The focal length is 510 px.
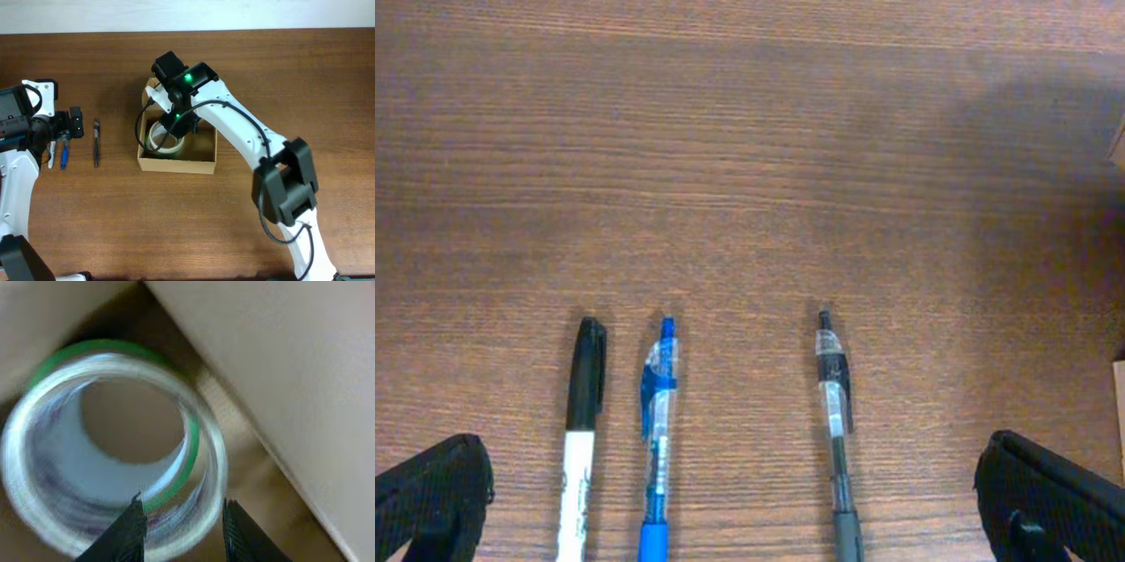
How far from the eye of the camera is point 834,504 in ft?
0.722

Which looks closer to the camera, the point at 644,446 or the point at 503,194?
the point at 644,446

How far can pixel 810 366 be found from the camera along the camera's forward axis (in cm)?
24.0

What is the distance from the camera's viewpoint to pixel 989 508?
92 mm

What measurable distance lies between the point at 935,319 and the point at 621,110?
196mm

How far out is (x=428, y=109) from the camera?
0.266 meters

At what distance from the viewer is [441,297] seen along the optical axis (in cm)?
23.9

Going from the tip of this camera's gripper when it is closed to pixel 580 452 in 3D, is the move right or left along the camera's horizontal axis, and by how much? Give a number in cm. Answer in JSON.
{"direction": "left", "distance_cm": 7.0}

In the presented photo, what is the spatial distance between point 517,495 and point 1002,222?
0.268 m

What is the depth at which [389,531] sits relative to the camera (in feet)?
0.224

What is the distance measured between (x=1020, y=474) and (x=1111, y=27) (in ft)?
1.104

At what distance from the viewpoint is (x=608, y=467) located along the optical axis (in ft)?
0.732

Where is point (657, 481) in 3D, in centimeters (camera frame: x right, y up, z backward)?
(-4.0, -8.6, -21.6)

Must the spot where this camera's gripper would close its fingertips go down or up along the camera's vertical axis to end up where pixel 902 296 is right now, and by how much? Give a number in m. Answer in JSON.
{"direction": "up", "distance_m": 0.027}

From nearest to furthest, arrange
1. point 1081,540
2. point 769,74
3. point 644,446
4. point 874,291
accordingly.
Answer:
point 1081,540, point 644,446, point 874,291, point 769,74

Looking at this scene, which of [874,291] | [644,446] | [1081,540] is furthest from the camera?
[874,291]

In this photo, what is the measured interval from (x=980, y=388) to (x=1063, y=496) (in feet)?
0.600

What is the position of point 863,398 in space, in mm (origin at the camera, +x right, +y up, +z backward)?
(53, -55, -237)

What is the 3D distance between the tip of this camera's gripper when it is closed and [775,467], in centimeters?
14.2

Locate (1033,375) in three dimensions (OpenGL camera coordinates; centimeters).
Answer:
(13.7, -4.6, -24.5)

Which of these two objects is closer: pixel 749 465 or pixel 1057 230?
pixel 749 465

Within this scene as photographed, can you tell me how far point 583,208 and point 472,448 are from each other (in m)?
0.183

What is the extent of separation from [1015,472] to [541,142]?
0.849 feet

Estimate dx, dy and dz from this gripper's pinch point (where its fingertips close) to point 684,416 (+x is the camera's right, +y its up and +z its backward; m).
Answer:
(-0.027, -0.028, -0.136)

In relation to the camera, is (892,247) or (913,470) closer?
(913,470)

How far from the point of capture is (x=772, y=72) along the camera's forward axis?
0.284 metres

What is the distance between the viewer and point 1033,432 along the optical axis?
23.8cm
